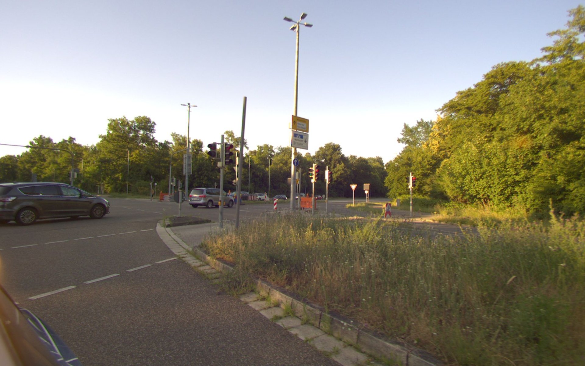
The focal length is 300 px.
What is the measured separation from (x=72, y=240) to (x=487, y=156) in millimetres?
27010

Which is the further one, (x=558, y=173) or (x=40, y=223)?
(x=558, y=173)

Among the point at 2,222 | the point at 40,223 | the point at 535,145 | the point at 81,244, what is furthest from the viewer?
the point at 535,145

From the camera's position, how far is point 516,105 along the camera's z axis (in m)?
25.1

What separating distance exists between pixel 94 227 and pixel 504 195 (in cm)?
2717

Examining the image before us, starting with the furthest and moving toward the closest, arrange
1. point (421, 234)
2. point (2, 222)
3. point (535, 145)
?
1. point (535, 145)
2. point (2, 222)
3. point (421, 234)

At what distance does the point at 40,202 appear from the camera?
1200cm

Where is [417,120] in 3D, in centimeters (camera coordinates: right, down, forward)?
(2569, -1185, 6047)

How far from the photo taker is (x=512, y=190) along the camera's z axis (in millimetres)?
22437

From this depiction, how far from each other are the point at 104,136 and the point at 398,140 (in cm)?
6805

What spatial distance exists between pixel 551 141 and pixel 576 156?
64.0 inches

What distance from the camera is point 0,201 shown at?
35.5 ft

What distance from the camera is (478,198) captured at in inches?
1025

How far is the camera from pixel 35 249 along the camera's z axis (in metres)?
7.03

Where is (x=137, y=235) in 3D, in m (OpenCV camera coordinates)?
(-4.79, 1.63, 9.65)

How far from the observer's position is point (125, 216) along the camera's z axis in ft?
52.3

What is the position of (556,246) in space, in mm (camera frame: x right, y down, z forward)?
(3631, 854, 4114)

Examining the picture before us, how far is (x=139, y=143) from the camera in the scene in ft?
255

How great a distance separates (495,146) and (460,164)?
10.7ft

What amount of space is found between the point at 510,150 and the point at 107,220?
27.4 meters

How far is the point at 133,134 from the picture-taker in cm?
7317

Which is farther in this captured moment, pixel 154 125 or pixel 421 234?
pixel 154 125

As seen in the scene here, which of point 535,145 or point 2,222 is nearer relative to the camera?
point 2,222
